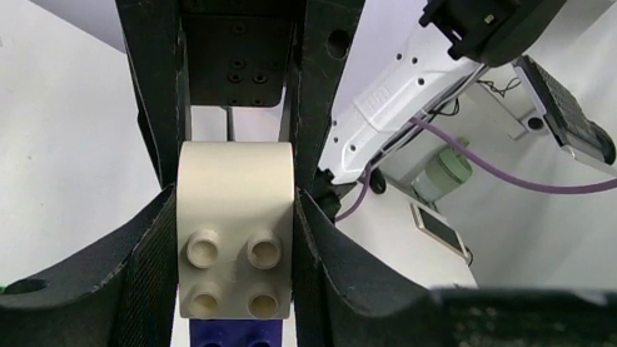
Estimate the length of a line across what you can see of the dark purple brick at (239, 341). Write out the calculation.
True size ≈ 2.7 cm
Opposite edges: (189, 341), (280, 341)
Size in pixels = 280 - 189 = 91 px
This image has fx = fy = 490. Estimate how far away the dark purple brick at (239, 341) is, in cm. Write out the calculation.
Depth = focal length · true size / size in pixels = 490 · 2.7 / 91 = 14.5 cm
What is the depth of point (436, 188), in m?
1.13
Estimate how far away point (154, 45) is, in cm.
14.9
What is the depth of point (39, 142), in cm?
53.3
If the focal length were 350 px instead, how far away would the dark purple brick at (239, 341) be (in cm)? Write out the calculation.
Depth = focal length · true size / size in pixels = 350 · 2.7 / 91 = 10.4 cm
